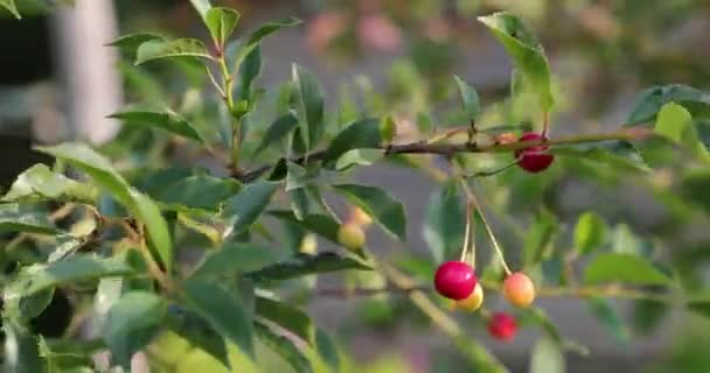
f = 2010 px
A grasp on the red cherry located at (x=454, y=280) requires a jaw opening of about 14 mm.
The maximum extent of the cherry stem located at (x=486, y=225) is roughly 37 mm.
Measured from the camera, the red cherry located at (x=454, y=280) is 685 mm away.
